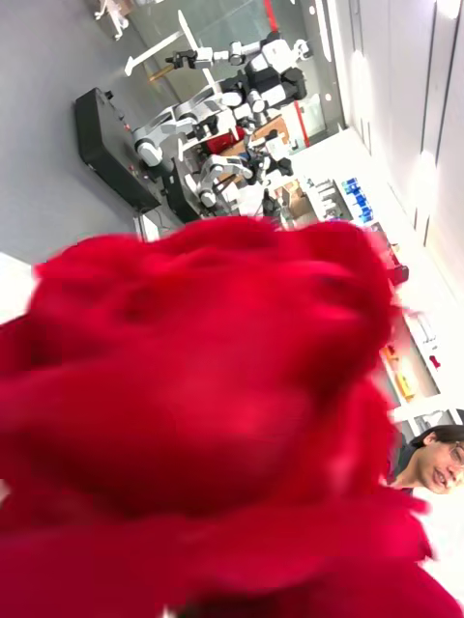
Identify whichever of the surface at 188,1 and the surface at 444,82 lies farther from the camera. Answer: I'd go with the surface at 188,1.
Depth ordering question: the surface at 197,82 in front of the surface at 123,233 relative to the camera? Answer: No
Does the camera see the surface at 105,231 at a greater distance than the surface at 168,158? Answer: No
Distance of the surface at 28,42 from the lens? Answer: Its depth is about 228 cm.
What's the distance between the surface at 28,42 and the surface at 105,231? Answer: 124 cm
